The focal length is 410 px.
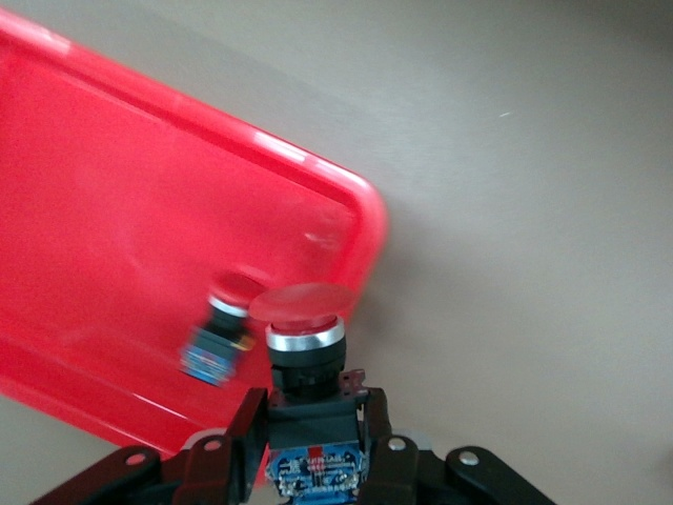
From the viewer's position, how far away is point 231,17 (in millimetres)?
277

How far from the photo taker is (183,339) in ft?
1.06

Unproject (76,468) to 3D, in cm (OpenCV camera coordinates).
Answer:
(-23.2, 18.6, 35.5)

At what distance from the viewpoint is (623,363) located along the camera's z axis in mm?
305

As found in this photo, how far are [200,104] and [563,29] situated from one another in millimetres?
242

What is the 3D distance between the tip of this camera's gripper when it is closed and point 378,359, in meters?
0.16

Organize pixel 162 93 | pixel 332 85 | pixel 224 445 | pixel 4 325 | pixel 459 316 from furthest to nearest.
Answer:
pixel 4 325 > pixel 459 316 > pixel 332 85 > pixel 162 93 > pixel 224 445

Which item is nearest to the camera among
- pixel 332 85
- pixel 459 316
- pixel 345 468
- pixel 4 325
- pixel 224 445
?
pixel 224 445

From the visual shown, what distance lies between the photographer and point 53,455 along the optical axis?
13.93 inches

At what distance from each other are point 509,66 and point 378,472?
27.1cm

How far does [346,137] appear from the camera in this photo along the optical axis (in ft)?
0.94

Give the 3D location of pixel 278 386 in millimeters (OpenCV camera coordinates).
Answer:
(-22, 46, 146)

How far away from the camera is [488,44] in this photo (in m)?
0.27

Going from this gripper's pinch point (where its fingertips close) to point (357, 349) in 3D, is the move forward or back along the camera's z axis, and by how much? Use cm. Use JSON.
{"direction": "forward", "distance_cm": 15.3}

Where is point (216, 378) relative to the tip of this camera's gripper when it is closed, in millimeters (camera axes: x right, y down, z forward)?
(-80, 26, 132)

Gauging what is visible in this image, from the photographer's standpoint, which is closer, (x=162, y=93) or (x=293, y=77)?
(x=162, y=93)

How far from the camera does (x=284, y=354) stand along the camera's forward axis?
13.9 centimetres

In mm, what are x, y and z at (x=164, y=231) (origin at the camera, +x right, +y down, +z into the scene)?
(-133, -19, 308)

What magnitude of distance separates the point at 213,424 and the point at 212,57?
0.28m

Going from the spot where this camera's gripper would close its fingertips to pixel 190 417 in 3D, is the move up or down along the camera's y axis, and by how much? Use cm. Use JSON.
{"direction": "down", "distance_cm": 7.1}

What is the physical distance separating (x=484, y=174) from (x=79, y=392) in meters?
0.35

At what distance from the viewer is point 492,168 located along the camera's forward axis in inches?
11.22

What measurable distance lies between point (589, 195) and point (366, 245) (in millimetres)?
162

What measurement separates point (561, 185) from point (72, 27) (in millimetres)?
362

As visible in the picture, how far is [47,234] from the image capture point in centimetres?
31.4

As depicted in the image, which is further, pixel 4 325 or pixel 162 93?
pixel 4 325

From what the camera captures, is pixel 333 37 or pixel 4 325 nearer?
pixel 333 37
